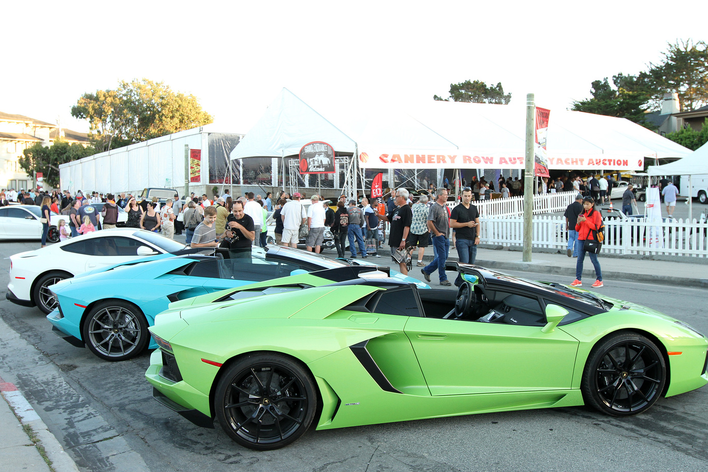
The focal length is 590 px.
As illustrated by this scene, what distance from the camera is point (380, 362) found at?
4069mm

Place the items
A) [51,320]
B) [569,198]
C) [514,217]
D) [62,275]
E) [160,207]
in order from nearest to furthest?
1. [51,320]
2. [62,275]
3. [514,217]
4. [160,207]
5. [569,198]

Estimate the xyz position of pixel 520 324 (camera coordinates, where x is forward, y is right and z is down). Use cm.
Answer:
(453, 128, 68)

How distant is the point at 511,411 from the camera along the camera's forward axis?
4519mm

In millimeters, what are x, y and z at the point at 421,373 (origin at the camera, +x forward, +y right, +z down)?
(4112, 472, 965)

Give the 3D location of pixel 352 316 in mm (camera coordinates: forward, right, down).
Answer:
(4129, -12, 568)

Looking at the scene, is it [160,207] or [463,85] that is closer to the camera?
[160,207]

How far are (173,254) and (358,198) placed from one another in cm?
1823

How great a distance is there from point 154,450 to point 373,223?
13723 mm

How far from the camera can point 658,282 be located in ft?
39.0

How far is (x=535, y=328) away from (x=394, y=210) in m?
16.4

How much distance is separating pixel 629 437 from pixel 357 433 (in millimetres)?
1923

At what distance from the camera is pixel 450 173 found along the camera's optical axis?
36.4 metres

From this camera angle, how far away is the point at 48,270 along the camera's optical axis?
884 centimetres

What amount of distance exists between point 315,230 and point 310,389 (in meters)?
11.3

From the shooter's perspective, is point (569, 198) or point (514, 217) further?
point (569, 198)

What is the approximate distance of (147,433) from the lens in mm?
4447

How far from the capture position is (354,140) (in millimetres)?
22665

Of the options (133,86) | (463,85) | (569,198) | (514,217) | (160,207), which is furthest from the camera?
(463,85)

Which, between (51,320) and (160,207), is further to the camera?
(160,207)

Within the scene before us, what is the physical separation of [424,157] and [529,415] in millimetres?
19756

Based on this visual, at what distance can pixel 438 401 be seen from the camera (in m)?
4.11

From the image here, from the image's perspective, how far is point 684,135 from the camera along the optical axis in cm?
4694
